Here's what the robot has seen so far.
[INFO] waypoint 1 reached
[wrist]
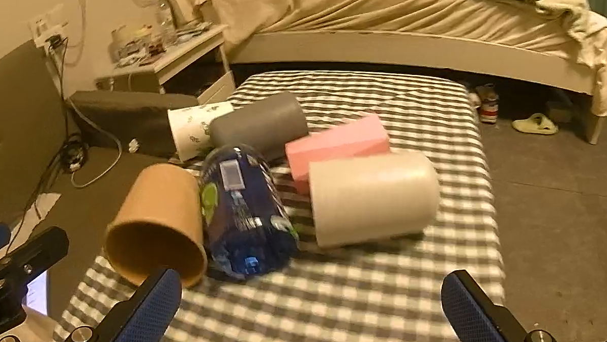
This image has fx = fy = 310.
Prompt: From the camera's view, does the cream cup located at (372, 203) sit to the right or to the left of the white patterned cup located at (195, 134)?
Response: right

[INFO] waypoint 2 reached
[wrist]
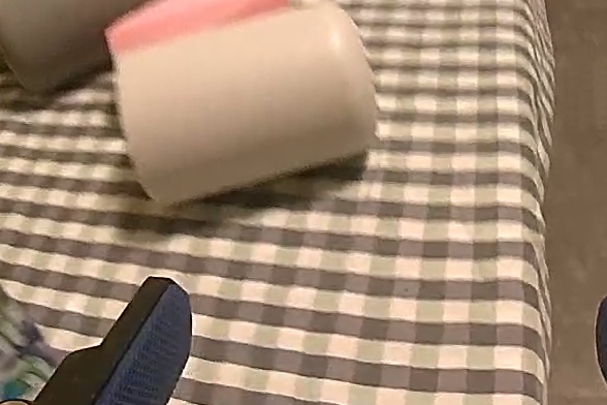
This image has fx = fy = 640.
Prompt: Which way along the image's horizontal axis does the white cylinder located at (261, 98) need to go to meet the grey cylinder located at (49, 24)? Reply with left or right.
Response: left

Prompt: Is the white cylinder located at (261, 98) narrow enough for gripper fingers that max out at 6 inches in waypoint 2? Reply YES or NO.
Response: YES

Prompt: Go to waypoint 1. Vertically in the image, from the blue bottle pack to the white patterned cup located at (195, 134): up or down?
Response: up

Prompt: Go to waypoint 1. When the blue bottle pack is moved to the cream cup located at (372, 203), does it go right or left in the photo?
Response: right

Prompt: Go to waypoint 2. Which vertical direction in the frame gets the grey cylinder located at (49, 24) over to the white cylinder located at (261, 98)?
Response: down

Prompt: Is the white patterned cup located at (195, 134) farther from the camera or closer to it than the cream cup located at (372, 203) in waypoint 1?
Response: farther

